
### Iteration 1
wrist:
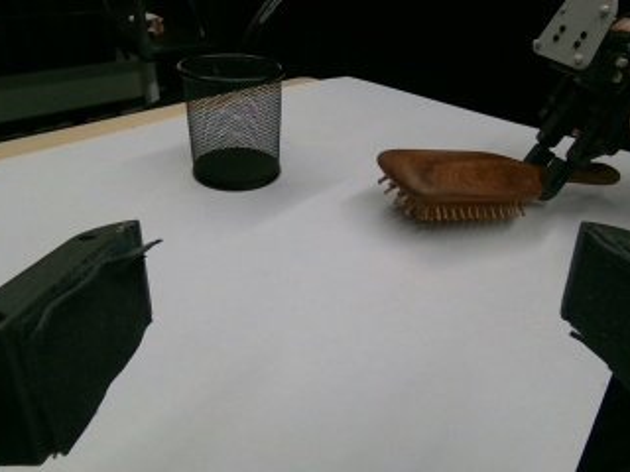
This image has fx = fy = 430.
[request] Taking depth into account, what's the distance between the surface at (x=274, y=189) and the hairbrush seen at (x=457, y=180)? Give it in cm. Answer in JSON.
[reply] {"answer_cm": 16.4}
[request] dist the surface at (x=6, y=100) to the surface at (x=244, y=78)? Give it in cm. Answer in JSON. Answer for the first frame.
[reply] {"answer_cm": 157.0}

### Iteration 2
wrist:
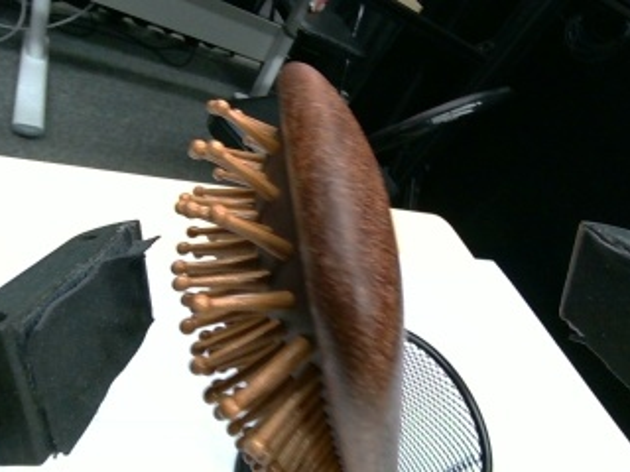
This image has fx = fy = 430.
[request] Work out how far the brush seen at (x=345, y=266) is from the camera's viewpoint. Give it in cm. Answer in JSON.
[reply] {"answer_cm": 5.7}
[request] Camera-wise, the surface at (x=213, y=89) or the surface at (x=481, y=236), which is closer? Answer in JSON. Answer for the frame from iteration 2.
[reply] {"answer": "surface at (x=481, y=236)"}
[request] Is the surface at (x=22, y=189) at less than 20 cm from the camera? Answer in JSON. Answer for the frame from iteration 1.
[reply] {"answer": false}
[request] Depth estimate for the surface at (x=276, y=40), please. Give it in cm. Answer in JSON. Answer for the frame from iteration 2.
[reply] {"answer_cm": 161.9}
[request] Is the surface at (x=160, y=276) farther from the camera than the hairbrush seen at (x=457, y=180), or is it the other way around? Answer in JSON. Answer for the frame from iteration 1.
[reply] {"answer": "hairbrush seen at (x=457, y=180)"}
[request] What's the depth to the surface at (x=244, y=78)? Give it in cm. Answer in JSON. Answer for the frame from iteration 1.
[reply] {"answer_cm": 38.2}
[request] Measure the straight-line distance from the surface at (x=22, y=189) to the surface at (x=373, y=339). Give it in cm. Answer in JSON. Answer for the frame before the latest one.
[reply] {"answer_cm": 32.7}
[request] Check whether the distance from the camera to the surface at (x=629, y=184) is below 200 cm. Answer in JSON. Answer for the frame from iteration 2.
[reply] {"answer": true}
